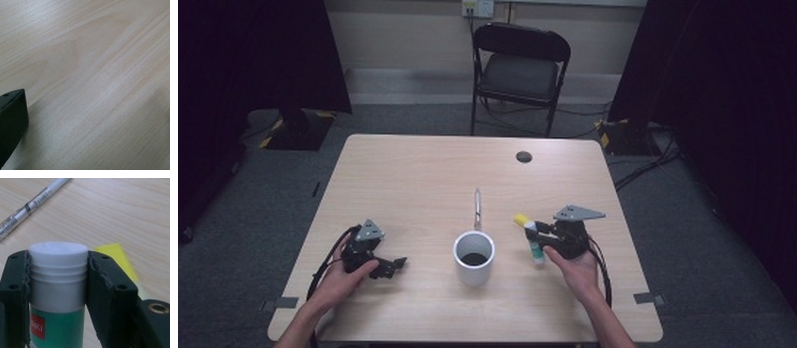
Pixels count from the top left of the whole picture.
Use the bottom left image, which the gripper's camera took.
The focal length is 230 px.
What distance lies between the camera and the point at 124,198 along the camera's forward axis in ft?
0.89

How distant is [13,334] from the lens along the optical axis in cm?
7.1

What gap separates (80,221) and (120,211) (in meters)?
0.04

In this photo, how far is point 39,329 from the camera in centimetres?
9.3

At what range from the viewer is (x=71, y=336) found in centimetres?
9.5

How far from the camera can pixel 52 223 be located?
9.59 inches

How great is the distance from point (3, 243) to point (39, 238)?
0.04m

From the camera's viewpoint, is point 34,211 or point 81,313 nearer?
point 81,313

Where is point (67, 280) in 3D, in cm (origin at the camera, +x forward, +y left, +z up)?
(9.1, 0.7, -0.7)

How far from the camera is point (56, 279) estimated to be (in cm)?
9.0

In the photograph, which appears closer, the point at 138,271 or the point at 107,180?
the point at 138,271

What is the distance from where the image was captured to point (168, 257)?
0.22m

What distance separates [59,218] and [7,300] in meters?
0.19

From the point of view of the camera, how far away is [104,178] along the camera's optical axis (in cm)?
29.4

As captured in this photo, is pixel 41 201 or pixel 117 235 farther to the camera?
pixel 41 201

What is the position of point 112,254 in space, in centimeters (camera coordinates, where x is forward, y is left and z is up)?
(20.0, -2.1, 0.7)

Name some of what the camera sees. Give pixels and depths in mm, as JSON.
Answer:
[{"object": "stick", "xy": [57, 332], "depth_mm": 92}]

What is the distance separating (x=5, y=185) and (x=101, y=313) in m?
0.26
